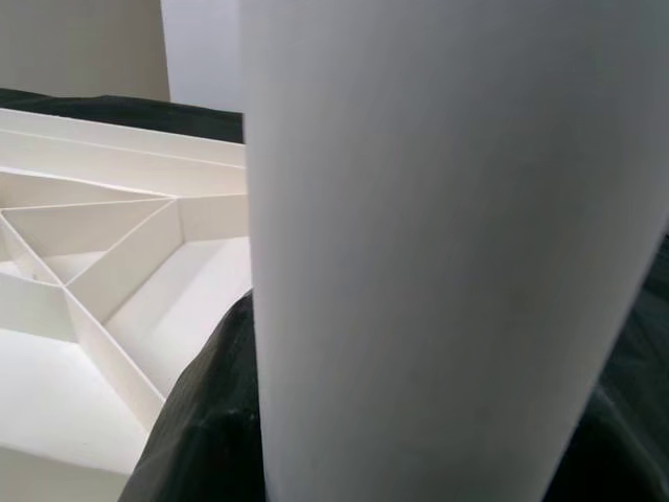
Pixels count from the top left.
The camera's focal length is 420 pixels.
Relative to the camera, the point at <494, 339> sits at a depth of 1.9 inches.
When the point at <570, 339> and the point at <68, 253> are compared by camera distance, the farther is the point at <68, 253>.
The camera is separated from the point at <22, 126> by 14.6 inches.
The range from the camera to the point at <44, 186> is 10.9 inches.
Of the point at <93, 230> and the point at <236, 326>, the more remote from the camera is the point at <93, 230>.
